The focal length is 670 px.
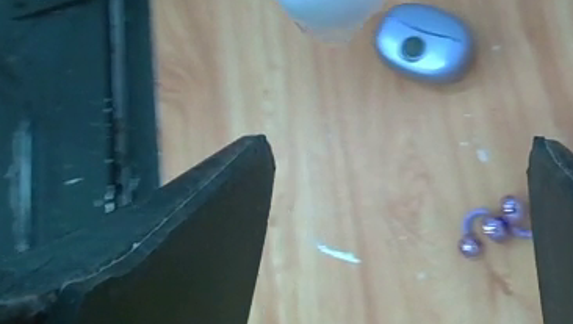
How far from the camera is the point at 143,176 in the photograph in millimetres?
488

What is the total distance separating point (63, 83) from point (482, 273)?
33.2 cm

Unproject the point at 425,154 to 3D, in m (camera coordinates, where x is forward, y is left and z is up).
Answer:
(0.411, -0.086, 0.004)

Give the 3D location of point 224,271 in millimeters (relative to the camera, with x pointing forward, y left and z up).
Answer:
(122, 10, -18)

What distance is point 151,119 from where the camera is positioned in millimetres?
495

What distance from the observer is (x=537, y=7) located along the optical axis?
1.316ft

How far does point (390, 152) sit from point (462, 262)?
8.0cm

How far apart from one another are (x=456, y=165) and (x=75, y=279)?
1.128 ft

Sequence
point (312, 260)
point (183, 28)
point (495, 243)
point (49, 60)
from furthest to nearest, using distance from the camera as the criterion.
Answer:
point (49, 60) > point (183, 28) > point (312, 260) > point (495, 243)

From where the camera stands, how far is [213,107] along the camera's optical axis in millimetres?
477

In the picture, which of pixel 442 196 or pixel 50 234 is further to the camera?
pixel 50 234

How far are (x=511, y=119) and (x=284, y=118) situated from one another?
0.489ft

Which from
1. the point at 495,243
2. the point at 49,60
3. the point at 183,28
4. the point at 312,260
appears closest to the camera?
the point at 495,243

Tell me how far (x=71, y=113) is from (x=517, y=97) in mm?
317

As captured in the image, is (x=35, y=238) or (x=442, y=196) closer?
(x=442, y=196)

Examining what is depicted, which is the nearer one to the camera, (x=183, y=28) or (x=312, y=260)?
(x=312, y=260)

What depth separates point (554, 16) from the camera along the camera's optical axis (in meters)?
0.396

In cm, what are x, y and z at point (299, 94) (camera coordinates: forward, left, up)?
(45.3, -1.0, 4.5)

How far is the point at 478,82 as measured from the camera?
40.7 cm

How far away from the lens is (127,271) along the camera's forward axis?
87mm

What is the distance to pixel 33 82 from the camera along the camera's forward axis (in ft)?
1.759

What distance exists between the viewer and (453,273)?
390 millimetres
